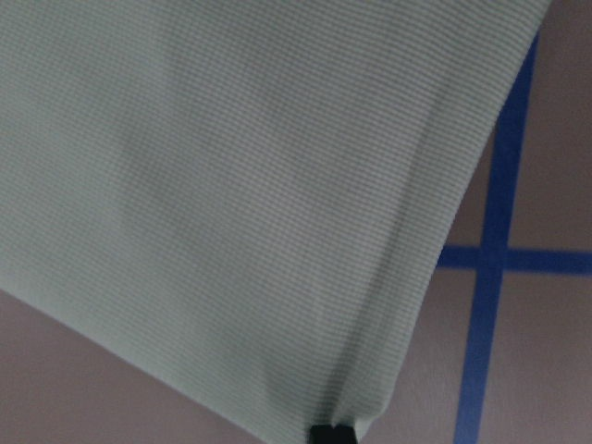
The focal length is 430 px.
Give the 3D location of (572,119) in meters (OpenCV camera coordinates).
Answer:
(0.096, -0.035, 0.149)

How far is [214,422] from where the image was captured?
7.61 inches

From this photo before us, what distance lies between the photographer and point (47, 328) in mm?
192

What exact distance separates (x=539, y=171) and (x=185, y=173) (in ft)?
0.424

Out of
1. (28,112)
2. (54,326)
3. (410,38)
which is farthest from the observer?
(54,326)

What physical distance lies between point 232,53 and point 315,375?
11.9 centimetres

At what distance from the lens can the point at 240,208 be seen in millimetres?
155

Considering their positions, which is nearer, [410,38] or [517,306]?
[410,38]

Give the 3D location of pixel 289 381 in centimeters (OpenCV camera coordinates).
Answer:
(-0.3, 6.0, 15.9)

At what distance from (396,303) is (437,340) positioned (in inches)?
1.49

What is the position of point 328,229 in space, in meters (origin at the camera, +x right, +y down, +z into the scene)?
(0.011, 0.003, 0.152)

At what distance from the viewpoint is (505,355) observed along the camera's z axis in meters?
0.174

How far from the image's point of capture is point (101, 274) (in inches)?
6.66

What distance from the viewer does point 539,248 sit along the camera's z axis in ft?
0.531

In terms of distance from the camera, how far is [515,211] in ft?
0.524

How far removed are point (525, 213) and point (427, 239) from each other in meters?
0.041

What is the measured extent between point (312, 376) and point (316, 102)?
9.9 cm

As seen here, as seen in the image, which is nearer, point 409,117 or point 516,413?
point 409,117

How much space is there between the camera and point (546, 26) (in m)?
0.144

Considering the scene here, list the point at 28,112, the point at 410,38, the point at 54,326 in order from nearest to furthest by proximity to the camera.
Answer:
the point at 410,38 → the point at 28,112 → the point at 54,326

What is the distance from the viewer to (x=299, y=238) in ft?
0.503

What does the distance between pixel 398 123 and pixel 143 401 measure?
0.164m
